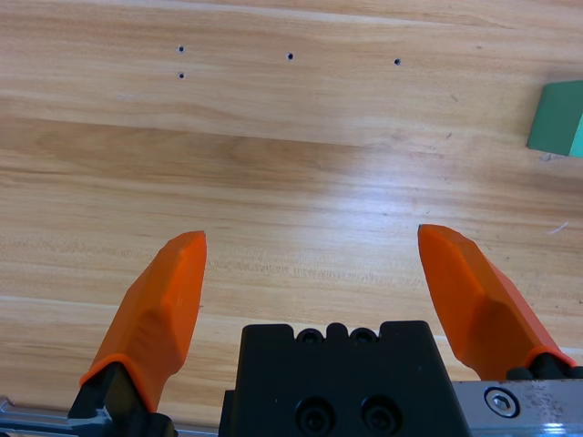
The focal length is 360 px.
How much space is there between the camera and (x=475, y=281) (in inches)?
3.95

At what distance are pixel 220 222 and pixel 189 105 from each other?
83 millimetres

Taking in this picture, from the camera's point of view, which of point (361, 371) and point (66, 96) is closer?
point (361, 371)

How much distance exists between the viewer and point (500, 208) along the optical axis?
0.814 ft

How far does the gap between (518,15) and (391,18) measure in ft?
0.248

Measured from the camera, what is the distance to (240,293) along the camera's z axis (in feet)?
0.908

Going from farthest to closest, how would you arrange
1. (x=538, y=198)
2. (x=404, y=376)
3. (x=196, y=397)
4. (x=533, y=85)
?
(x=196, y=397), (x=538, y=198), (x=533, y=85), (x=404, y=376)

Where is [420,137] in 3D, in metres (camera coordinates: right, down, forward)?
(0.086, -0.056, 0.236)

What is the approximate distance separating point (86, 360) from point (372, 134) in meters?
0.296

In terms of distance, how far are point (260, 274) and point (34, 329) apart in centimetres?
19.8

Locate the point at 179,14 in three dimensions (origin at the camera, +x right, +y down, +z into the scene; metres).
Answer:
(-0.069, -0.129, 0.220)

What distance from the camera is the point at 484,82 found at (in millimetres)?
224

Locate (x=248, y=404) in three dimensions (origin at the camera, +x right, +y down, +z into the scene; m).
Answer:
(-0.008, 0.033, 0.065)

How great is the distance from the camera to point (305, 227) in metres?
0.258

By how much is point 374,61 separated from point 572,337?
25.9 cm

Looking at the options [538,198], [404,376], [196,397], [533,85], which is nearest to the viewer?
[404,376]

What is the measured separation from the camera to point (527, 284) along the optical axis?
264 mm

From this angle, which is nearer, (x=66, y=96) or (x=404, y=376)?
(x=404, y=376)

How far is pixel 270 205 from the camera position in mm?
255

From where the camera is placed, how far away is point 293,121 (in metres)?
0.237

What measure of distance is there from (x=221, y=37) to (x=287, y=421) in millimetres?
224

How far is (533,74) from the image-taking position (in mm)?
222

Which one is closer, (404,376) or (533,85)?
(404,376)
